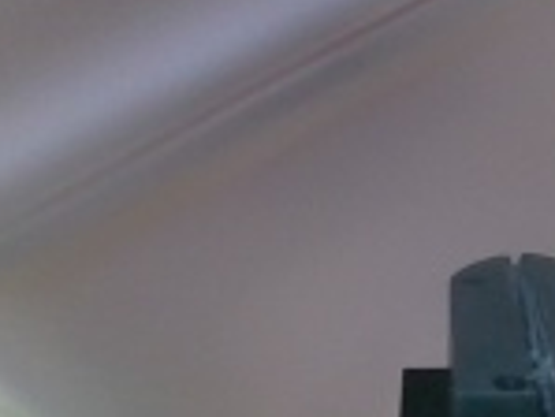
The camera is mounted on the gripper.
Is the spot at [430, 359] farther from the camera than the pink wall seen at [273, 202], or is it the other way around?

The spot at [430, 359].

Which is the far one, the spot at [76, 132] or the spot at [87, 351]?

The spot at [87, 351].

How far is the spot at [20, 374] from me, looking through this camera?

90 millimeters.

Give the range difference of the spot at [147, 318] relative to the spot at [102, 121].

20 millimeters.

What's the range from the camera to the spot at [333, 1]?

73 millimeters.

